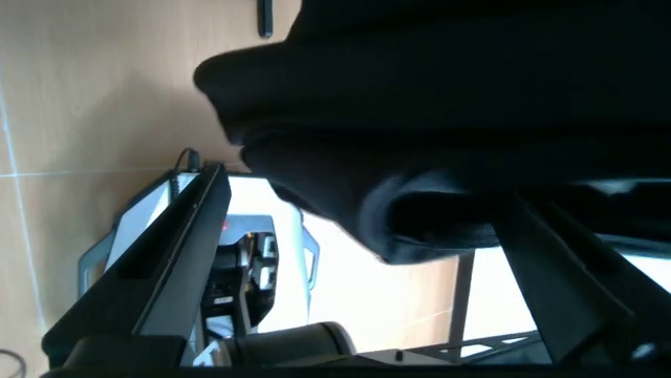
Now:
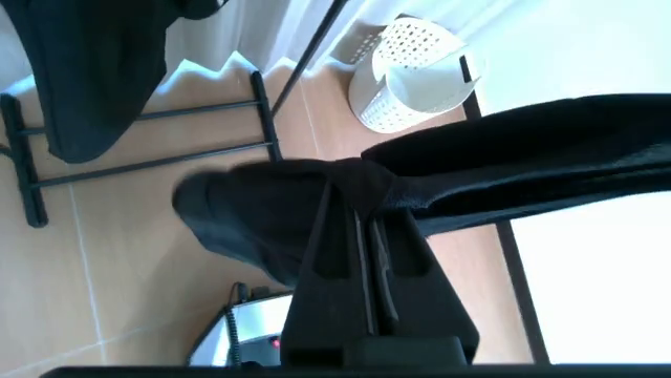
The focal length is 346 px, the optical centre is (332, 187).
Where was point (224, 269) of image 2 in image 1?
[178, 131]
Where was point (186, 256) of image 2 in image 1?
[133, 104]
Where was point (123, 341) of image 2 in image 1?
[43, 180]
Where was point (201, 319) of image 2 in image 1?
[141, 178]
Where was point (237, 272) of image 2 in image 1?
[192, 138]
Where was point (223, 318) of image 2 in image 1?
[167, 183]
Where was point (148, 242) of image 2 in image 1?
[87, 73]
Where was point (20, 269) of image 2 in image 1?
out of view
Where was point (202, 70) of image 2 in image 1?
out of view
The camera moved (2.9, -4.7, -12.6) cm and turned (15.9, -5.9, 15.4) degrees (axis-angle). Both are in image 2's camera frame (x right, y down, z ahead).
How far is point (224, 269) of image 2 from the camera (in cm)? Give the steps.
Same point in image 1: (178, 131)
Lens distortion: small
Corrected for the turn = (178, 131) rotated by (-15.9, 5.9, -15.4) degrees = (221, 264)
Disparity in y = 264 - 269 = -5 px, too small to triangulate
Depth ≈ 119.7 cm
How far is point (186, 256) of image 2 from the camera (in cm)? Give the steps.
Same point in image 1: (133, 104)
Lens distortion: small
Corrected for the turn = (133, 104) rotated by (-15.9, 5.9, -15.4) degrees = (177, 250)
Disparity in x = 177 - 186 = -9 px, too small to triangulate
Depth ≈ 115.7 cm
